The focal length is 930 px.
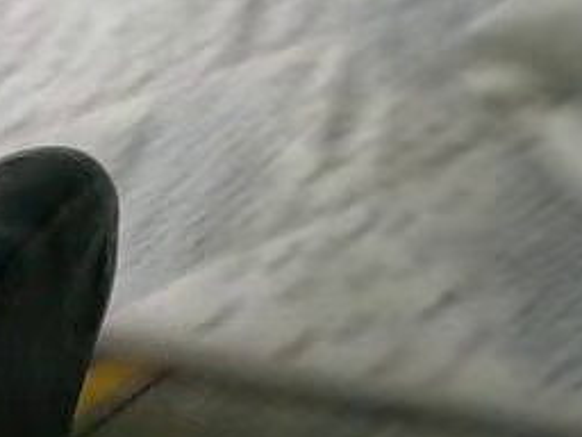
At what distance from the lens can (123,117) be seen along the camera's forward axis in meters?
0.371

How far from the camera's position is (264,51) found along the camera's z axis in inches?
15.96

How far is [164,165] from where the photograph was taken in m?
0.351

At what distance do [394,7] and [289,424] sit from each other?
0.729ft

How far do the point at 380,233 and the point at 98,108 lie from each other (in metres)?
0.129

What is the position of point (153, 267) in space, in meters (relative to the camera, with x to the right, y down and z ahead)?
(-0.046, 0.016, 0.314)

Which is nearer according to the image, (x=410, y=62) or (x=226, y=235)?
(x=226, y=235)

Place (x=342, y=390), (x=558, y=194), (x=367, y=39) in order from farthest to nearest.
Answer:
(x=367, y=39), (x=558, y=194), (x=342, y=390)

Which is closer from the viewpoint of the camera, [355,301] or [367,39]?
[355,301]

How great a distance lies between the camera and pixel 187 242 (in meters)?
0.322

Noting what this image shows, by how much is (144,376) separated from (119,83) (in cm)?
14.3

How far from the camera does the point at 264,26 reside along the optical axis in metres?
0.419

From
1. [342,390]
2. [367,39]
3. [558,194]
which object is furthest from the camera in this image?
[367,39]

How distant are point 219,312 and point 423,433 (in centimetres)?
7.4

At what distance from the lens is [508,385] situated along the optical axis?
28.2 cm

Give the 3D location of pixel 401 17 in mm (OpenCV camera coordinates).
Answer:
(51, -94, 427)

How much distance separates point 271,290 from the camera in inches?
12.08

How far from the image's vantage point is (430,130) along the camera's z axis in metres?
0.366

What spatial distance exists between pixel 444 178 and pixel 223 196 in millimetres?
82

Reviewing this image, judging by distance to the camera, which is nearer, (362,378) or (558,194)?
(362,378)

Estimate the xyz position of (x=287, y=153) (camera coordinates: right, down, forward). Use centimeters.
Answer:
(-0.1, -2.5, 35.5)

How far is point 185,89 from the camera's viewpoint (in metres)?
0.384

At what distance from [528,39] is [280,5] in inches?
5.27
